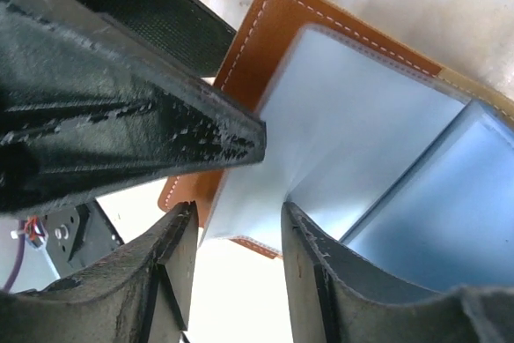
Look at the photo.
Input: For alignment with the brown cover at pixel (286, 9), would you move the gripper left or right?
Output: right
Input: Would the brown cover remain out ahead of the end effector after it moves 1.8 in forward? Write 1 for yes and 0 for no.
Output: 0
